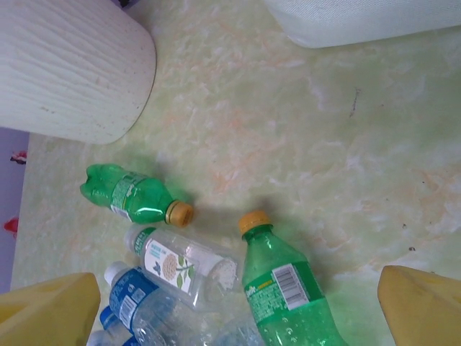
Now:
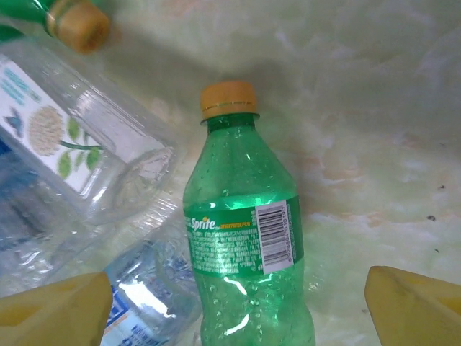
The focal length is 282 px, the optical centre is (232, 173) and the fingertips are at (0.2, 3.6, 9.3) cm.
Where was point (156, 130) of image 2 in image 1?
[219, 250]
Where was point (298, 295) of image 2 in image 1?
[329, 327]
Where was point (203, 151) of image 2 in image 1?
[246, 253]
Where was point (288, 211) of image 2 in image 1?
[295, 269]
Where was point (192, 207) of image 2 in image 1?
[245, 285]
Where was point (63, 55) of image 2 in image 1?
[174, 231]
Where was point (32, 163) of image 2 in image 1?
[165, 287]
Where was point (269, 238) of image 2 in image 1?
[286, 287]
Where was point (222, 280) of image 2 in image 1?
[268, 322]
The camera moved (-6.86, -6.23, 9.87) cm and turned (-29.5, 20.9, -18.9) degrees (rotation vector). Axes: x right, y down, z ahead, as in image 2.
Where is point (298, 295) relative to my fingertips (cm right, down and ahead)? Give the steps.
In image 1: (329, 327)
Lens distortion: small
Without the rotation = (329, 327) rotated by (29.5, -20.9, 18.9) degrees = (193, 171)
Shift in y = 171 - 295 = -124 px
Pixels from centre = 171 - 173 = -2 px
Depth = (focal length * move down - pixels from centre * move ahead) / shift = (282 * (-6.23) - (-2) * 9.87) / (-124) = (-1756.86 - (-19.74)) / (-124) = -1737.12 / (-124) = 14.0 cm
Right of the camera = (x - centre x) * depth / focal length = (298 - 232) * 14.0 / 282 = 3.3 cm
Down from the camera = (y - centre y) * depth / focal length = (295 - 173) * 14.0 / 282 = 6.1 cm
From the fingertips = (right, down, depth) - fingertips = (3.3, 6.1, 14.0) - (0.2, 3.6, 9.3) = (3.1, 2.5, 4.7) cm
Is that point where the fingertips would close? no
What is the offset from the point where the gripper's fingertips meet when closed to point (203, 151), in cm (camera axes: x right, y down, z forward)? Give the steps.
In image 1: (246, 253)
Lens distortion: small
Without the rotation = (246, 253) rotated by (29.5, -20.9, 18.9) degrees = (137, 88)
Shift in x = 137 - 203 = -66 px
Pixels from centre = 137 - 232 = -95 px
Depth = (focal length * move right - pixels from centre * move ahead) / shift = (282 * (-6.86) - (-95) * 9.87) / (-66) = (-1934.52 - (-937.65)) / (-66) = -996.87 / (-66) = 15.1 cm
Right of the camera = (x - centre x) * depth / focal length = (203 - 232) * 15.1 / 282 = -1.6 cm
Down from the camera = (y - centre y) * depth / focal length = (151 - 173) * 15.1 / 282 = -1.2 cm
From the fingertips = (right, down, depth) - fingertips = (-1.6, -1.2, 15.1) - (0.2, 3.6, 9.3) = (-1.8, -4.8, 5.8) cm
Is that point where the fingertips would close? no
